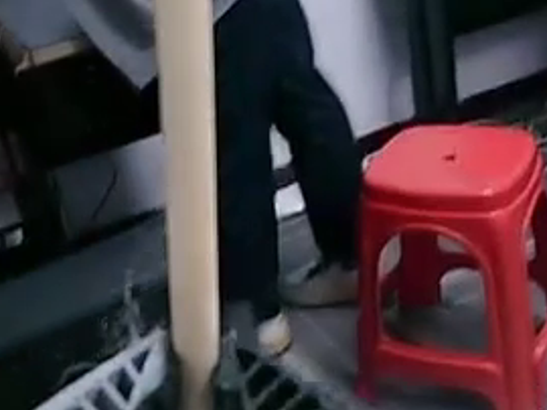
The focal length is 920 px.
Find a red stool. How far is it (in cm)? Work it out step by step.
Position in the image: (464, 185)
Edge pixels: (466, 388), (470, 126)
Apparent size = sqrt((470 - 466)^2 + (388 - 126)^2) = 262 px
True size ≈ 47.1 cm
Distance = focal length * true size / apparent size = 920 * 47.1 / 262 = 165.4 cm
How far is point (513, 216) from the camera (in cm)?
149.6
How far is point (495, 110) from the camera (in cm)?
251.6
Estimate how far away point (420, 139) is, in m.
1.709
